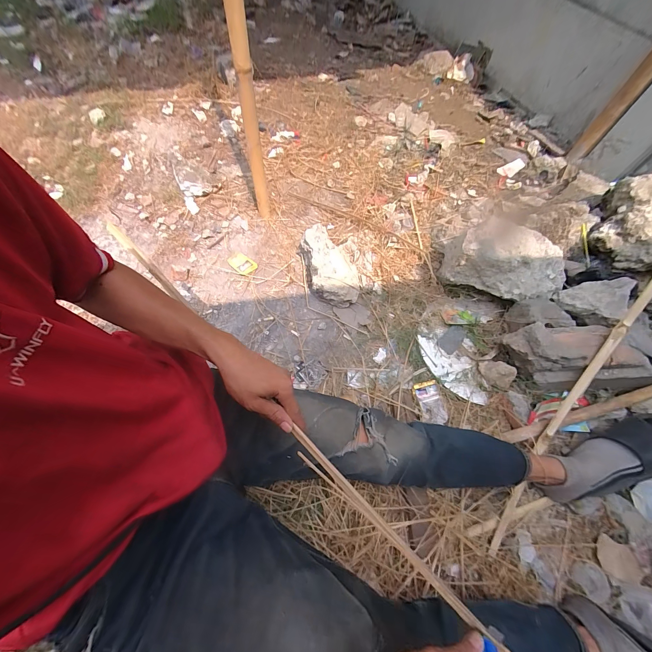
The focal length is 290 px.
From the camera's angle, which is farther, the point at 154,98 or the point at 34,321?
the point at 154,98

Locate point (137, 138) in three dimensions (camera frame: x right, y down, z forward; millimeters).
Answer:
(-799, -793, 1209)

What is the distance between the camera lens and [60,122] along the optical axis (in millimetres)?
1251

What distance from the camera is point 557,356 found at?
0.724 m

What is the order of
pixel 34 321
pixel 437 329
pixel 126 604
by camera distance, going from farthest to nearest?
1. pixel 437 329
2. pixel 126 604
3. pixel 34 321

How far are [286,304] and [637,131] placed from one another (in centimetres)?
150.5

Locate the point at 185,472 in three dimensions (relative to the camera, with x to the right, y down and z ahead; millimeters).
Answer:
(-171, 178, 347)

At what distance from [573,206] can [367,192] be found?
0.750 meters

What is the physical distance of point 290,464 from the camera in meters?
0.509

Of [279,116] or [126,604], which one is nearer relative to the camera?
[126,604]

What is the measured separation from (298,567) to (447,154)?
160.3 centimetres

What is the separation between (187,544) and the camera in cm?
37.1

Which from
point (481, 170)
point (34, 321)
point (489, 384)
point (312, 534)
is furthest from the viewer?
point (481, 170)

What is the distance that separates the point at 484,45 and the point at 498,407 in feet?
6.592

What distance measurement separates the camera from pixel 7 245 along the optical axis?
0.216 metres

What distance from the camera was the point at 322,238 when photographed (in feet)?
3.196

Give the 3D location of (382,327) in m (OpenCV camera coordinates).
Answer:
(0.186, 0.005, 0.938)

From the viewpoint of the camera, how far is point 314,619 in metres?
0.387

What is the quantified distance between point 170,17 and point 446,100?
5.712 feet

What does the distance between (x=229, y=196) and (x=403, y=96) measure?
1.187 meters

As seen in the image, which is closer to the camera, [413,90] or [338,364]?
[338,364]

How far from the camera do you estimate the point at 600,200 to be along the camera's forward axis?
1.075m

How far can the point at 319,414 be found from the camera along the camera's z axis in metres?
0.526
